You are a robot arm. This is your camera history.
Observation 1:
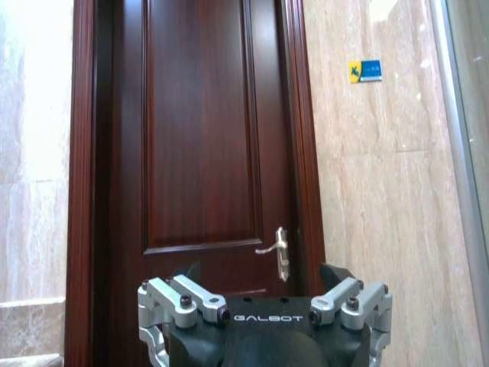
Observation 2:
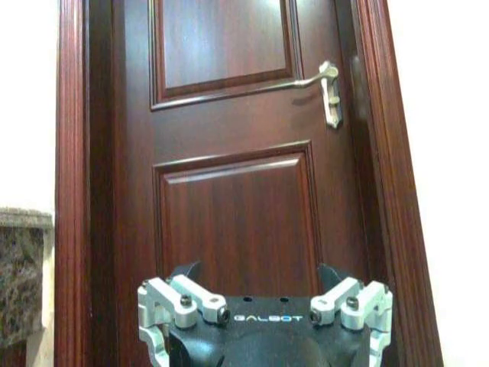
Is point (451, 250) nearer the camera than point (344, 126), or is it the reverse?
Point (451, 250)
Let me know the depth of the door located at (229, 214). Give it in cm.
67.9 cm
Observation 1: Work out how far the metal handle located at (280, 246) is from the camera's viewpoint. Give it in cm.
90.6 cm
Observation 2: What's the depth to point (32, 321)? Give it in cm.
54.2 cm
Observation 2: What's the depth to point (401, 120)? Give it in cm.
55.6 cm
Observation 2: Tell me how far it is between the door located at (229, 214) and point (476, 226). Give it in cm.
56.6 cm
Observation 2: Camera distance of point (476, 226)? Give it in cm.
53.6 cm
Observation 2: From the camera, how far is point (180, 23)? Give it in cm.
75.3 cm
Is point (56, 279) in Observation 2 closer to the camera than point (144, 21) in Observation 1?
Yes
